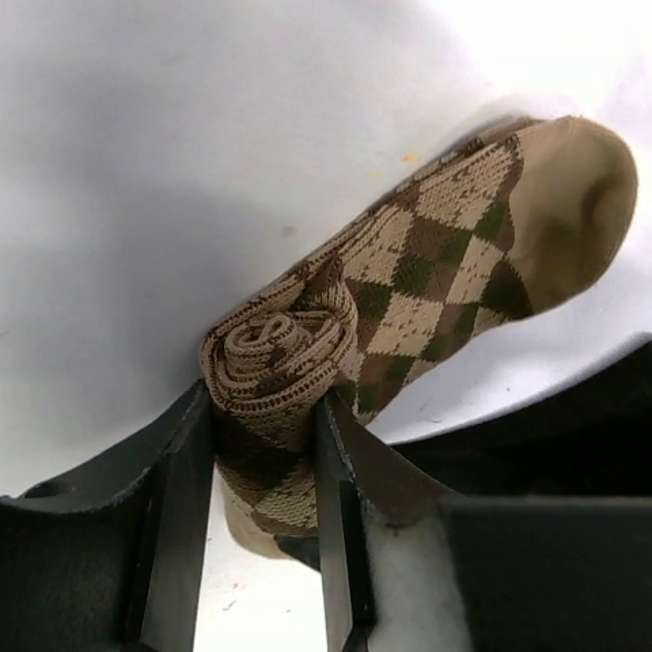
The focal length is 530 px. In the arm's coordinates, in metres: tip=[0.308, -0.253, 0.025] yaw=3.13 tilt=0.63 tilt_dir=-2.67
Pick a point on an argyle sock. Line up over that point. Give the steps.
Argyle sock: pixel (508, 224)
Going straight down, the gripper lands at: (266, 392)
Offset right in the picture ≈ 0.095 m
Offset up in the picture ≈ 0.029 m
Picture right, in the arm's axes = (cos(yaw), sin(yaw)) = (cos(3.13), sin(3.13)) = (-1.000, 0.012)
Picture up, in the arm's axes = (-sin(yaw), cos(yaw)) = (-0.012, -1.000)
Move = offset right × picture right + offset up × picture up = 0.095 × (-1.000, 0.012) + 0.029 × (-0.012, -1.000) = (-0.095, -0.028) m
Goal = tip + move = (0.308, -0.253) + (-0.095, -0.028) = (0.213, -0.281) m
Length of the move = √((-0.095)² + (-0.028)²) = 0.099 m
Lined up to begin with (within 0.02 m)? 0.099 ≥ 0.02, so no
